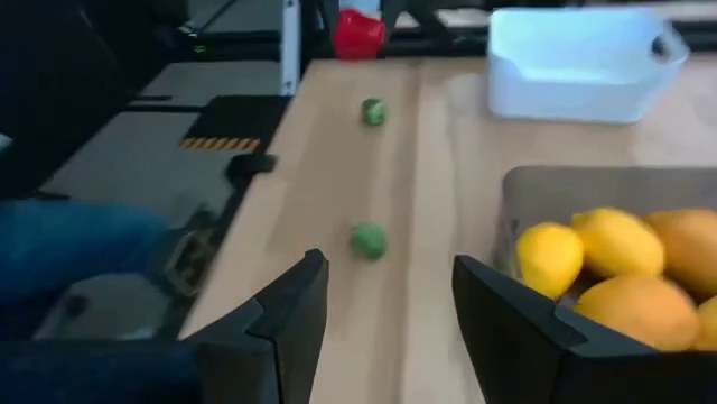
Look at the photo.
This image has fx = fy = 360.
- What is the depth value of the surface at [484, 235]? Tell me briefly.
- It's about 0.343 meters away.
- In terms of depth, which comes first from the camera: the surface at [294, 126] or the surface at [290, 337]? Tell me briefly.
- The surface at [290, 337] is the nearer one.
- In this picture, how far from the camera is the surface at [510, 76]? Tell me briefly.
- That's 0.411 meters.
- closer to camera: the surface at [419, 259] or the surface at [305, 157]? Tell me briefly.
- Looks like the surface at [419, 259].
